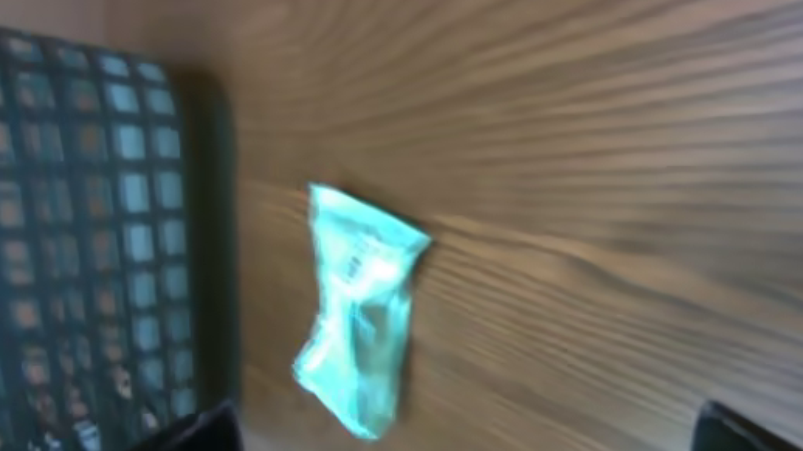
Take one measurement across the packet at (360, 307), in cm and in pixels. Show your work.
True size: about 12.2 cm
Endpoints: (349, 429), (370, 206)
Size in pixels = sqrt((370 - 349)^2 + (429 - 206)^2) = 224 px
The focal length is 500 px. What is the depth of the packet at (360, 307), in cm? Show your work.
Depth = focal length * true size / size in pixels = 500 * 12.2 / 224 = 27.2 cm
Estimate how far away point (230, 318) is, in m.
0.45
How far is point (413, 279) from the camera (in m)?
0.27
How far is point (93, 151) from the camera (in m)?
0.32
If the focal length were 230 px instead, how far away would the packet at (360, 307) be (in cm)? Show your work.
Depth = focal length * true size / size in pixels = 230 * 12.2 / 224 = 12.5 cm
